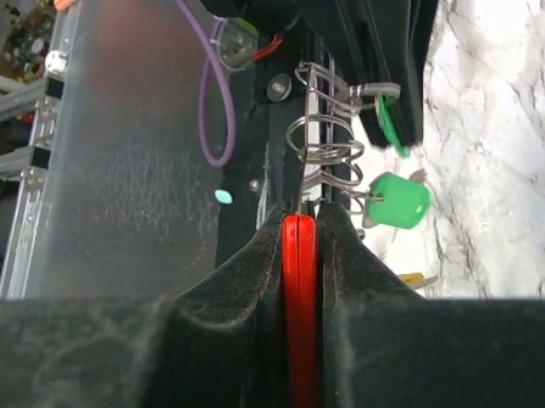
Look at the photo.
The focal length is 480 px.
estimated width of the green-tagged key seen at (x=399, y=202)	0.022 meters.
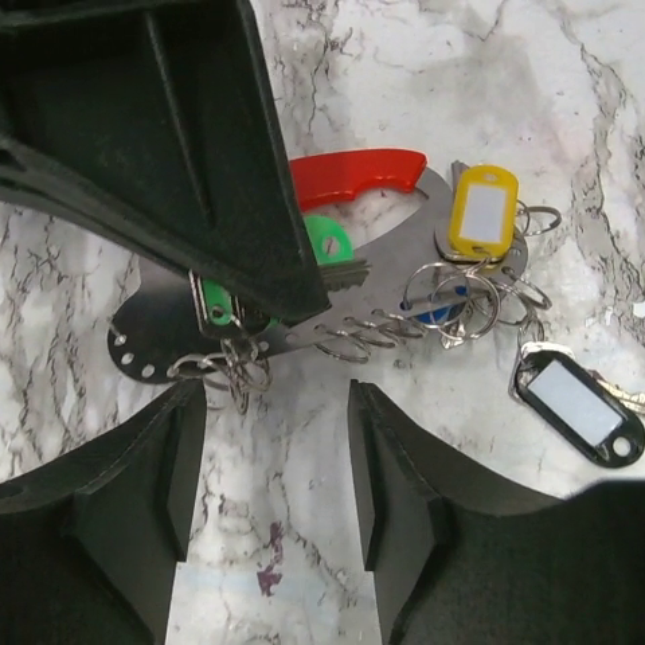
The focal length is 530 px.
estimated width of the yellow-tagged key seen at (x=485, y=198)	0.021 meters.
